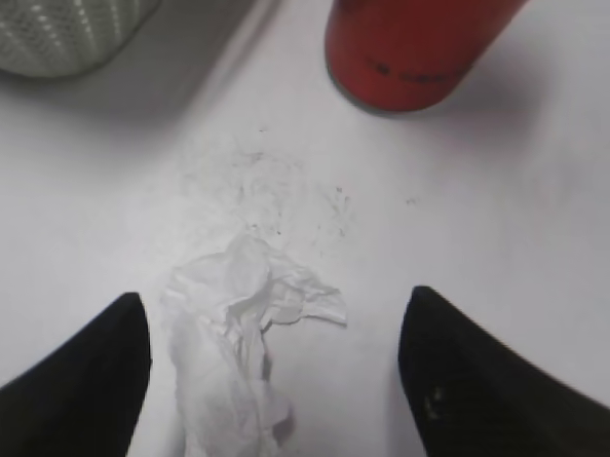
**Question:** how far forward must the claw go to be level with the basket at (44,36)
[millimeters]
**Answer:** Estimated 49 millimeters.

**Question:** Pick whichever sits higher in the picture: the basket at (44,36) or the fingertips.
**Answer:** The basket at (44,36) is higher in the picture.

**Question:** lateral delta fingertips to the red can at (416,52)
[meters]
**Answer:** Close to 0.041 meters to the right.

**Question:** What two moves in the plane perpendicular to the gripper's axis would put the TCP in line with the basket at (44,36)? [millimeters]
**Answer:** The gripper should go 62 millimeters to the left and 63 millimeters up.

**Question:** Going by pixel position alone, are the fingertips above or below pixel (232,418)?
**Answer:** In the image, the fingertips are above pixel (232,418).

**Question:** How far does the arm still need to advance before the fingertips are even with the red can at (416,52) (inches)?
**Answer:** 2.1 inches more.

